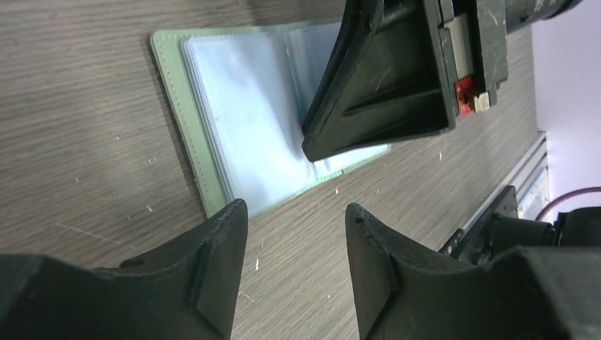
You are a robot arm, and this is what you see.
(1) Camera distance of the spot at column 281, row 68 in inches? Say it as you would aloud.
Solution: Seven inches
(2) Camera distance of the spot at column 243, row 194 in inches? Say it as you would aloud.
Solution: Seven inches
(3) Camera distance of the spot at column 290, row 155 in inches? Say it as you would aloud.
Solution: Eight inches
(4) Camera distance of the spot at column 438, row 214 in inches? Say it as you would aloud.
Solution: Thirteen inches
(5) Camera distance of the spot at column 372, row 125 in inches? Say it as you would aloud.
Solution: Six inches
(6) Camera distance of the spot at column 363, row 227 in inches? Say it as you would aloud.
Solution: Four inches
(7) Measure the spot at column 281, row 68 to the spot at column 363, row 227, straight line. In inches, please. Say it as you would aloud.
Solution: Five inches
